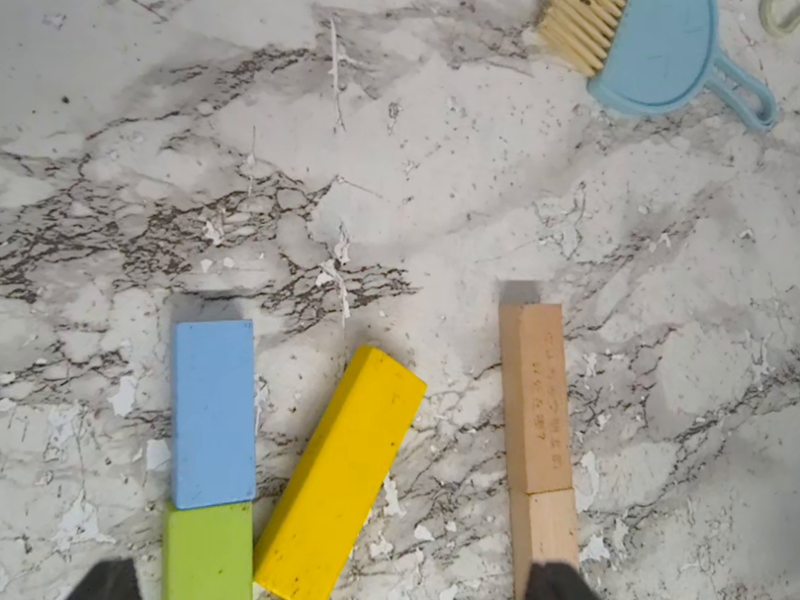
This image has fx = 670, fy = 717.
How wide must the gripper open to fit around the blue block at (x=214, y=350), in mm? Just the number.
28

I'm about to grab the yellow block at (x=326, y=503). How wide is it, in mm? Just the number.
33

